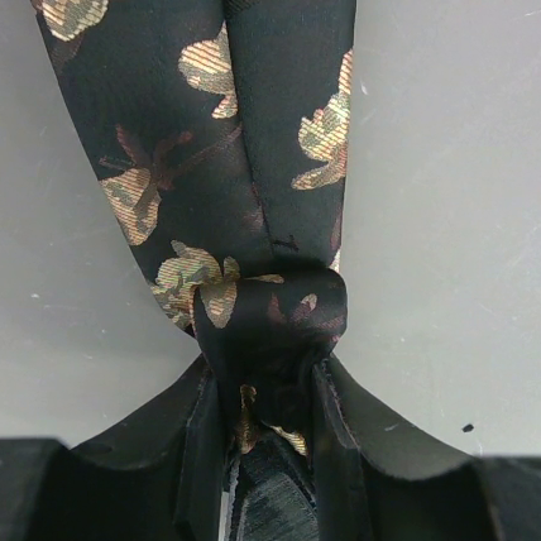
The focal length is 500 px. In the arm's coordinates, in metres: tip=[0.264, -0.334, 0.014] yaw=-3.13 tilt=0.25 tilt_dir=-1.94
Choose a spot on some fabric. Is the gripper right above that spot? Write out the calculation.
Fabric: pixel (206, 91)
Going straight down, the gripper lands at: (268, 352)
Error right in the image ≈ -0.012 m
Error up in the image ≈ 0.080 m
Image right, in the arm's axes = (cos(yaw), sin(yaw)) = (cos(-3.13), sin(-3.13)) = (-1.000, -0.012)
Image up, in the arm's axes = (-sin(yaw), cos(yaw)) = (0.012, -1.000)
Move = error right × image right + error up × image up = -0.012 × (-1.000, -0.012) + 0.080 × (0.012, -1.000) = (0.013, -0.080) m
Target = tip + move = (0.264, -0.334) + (0.013, -0.080) = (0.277, -0.414) m
Distance to move = √(0.013² + (-0.080)²) = 0.081 m
Lined up (within 0.02 m)? 0.081 ≥ 0.02, so no
